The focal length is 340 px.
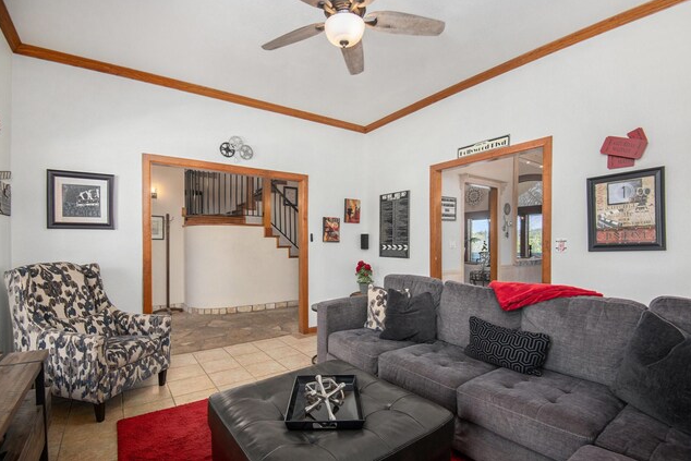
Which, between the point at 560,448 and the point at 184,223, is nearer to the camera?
the point at 560,448

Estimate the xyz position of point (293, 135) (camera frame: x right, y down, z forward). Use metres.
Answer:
(-0.70, -1.29, 4.65)

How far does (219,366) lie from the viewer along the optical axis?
3458 millimetres

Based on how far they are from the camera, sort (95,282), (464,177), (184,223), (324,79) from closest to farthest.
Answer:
(95,282) < (324,79) < (464,177) < (184,223)

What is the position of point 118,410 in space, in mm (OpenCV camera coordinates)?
(-1706, 1349, 2579)

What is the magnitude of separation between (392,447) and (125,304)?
3209 mm

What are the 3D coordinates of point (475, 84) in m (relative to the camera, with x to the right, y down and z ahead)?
(1.40, -1.58, 3.71)

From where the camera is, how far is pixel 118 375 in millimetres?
2493

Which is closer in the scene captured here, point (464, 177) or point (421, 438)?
point (421, 438)

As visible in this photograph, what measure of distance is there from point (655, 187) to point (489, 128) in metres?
1.53

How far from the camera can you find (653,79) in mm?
2503

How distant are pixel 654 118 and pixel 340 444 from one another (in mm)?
3017

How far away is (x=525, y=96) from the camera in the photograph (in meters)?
3.27

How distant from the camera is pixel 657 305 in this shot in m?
1.77

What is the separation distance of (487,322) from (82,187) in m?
3.77

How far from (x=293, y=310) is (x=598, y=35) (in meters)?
5.48

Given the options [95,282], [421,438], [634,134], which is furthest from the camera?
[95,282]

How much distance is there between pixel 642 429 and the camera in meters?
1.43

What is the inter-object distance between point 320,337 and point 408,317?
842 mm

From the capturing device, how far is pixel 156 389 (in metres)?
2.94

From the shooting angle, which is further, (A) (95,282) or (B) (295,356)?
(B) (295,356)

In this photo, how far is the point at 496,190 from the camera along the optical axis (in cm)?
576

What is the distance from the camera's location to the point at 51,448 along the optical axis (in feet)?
6.86
